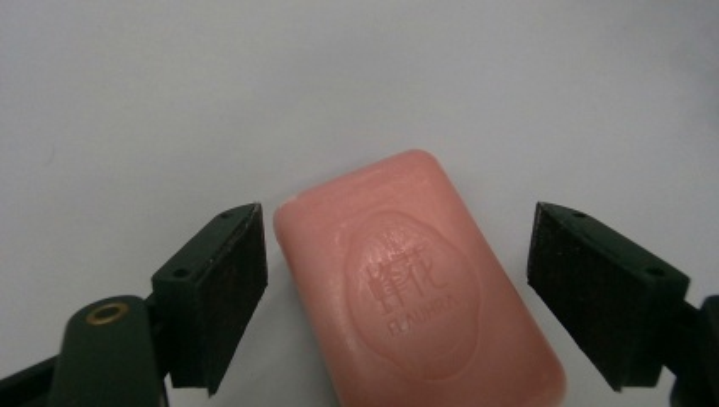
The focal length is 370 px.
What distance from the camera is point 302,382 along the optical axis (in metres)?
0.109

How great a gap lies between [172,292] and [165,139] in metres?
0.098

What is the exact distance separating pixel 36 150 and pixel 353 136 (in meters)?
0.122

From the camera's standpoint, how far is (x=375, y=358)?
0.086 meters

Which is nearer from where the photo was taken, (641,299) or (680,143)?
(641,299)

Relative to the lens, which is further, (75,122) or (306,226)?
(75,122)

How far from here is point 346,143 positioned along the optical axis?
0.463 ft

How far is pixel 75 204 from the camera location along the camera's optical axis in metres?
0.132

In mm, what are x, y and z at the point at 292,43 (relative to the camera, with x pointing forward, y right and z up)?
(161, -29, 70)

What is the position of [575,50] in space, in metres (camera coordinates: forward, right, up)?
(0.159, 0.094, 0.067)

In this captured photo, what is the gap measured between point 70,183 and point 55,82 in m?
0.052

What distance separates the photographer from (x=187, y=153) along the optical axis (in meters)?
0.140

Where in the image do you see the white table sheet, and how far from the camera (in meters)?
(170, 102), 0.149 meters

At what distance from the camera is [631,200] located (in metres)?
0.132

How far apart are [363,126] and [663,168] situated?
0.374ft

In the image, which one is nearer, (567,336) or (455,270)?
(455,270)

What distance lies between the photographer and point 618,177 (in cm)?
13.5

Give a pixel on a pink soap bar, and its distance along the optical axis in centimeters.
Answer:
[416, 289], 9.1 centimeters

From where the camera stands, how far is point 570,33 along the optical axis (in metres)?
0.163
